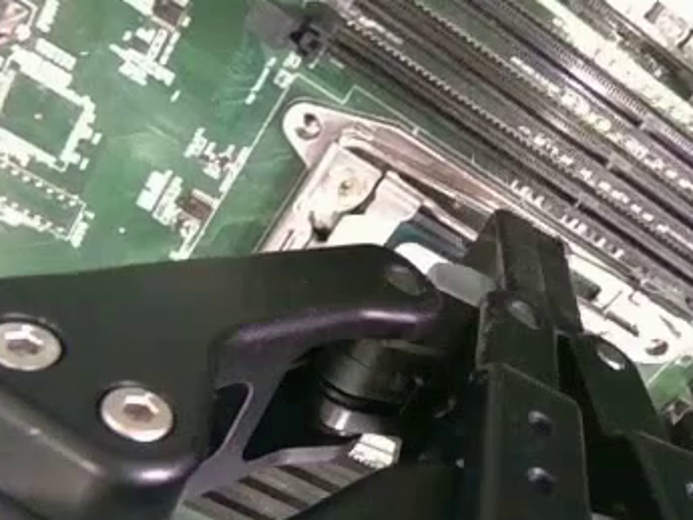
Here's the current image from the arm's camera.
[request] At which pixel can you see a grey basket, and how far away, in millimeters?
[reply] I'd need a view that shows the grey basket, and this one doesn't.
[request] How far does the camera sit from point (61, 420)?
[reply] approximately 70 millimetres
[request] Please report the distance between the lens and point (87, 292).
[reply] approximately 85 millimetres
